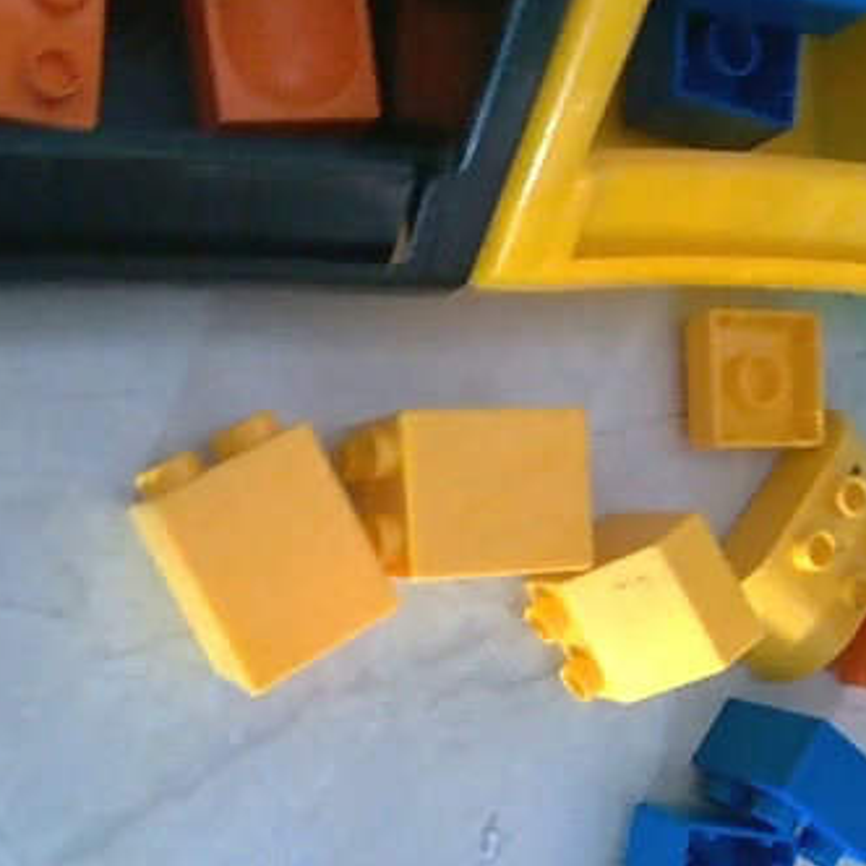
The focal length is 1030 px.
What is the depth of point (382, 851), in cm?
21.9
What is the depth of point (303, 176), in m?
0.17
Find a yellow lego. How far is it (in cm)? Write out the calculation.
Position in the image: (465, 494)
Edges: (464, 409), (467, 574)
Span in the image = sqrt((467 - 464)^2 + (574 - 409)^2) = 165 px
Physical span: about 3.1 cm
Distance from the camera = focal length * physical span / span in the image = 1030 * 3.1 / 165 = 19.4 cm
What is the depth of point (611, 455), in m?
0.24
